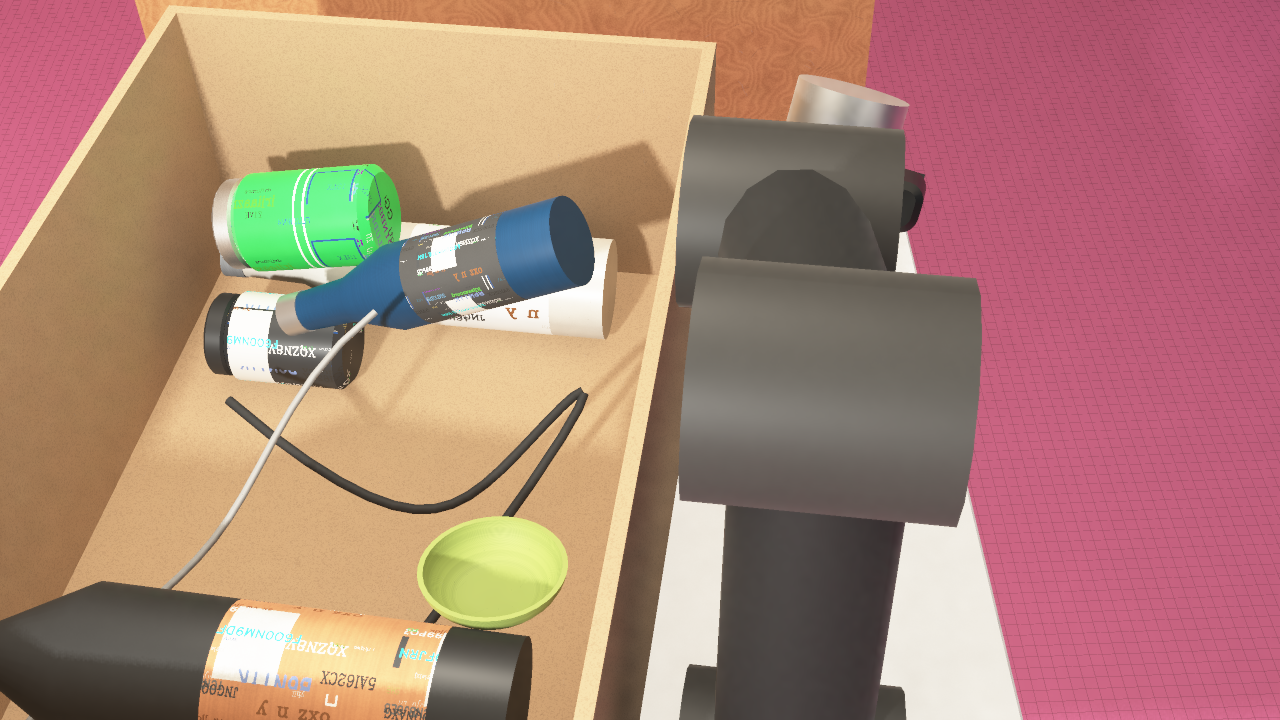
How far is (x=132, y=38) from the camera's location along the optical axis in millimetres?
2553

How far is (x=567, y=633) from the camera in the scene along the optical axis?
3.202ft

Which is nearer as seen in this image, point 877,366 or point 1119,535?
point 877,366

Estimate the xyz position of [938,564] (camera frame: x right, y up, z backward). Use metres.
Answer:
(0.200, -0.137, -1.014)

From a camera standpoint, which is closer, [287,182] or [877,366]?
[877,366]

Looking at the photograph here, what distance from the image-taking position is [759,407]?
1.940 ft

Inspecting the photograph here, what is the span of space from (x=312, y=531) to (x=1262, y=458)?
1.302m

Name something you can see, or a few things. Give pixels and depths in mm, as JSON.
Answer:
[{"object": "bowl", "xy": [492, 572], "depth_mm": 847}]

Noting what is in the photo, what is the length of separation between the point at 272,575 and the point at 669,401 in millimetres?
297

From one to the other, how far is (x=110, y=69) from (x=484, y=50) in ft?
5.320

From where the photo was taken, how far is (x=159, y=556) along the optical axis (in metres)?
1.023

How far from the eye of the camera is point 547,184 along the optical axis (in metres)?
1.162

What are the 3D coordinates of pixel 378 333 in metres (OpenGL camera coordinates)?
(-0.202, 0.020, -1.171)

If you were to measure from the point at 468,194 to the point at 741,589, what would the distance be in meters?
0.581

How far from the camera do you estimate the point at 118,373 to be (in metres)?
1.055

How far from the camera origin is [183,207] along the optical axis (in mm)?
1138

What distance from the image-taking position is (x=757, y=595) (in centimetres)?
67.2

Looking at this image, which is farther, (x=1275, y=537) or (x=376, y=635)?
(x=1275, y=537)
